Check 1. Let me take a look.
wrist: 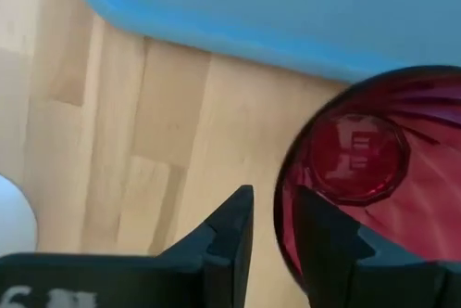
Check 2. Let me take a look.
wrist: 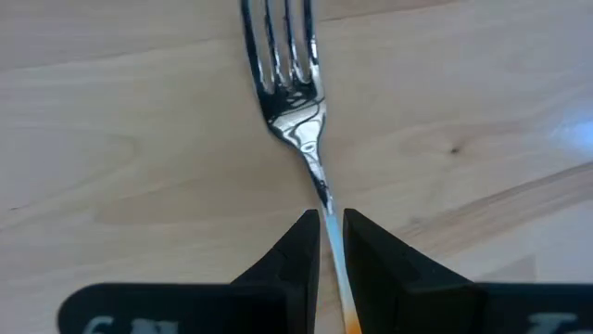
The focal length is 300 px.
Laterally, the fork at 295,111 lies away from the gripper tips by 0.01 metres to the left.
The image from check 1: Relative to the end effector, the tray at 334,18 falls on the right.
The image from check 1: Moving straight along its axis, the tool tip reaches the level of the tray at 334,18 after 0.11 metres.
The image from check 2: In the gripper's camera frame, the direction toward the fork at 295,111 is up.
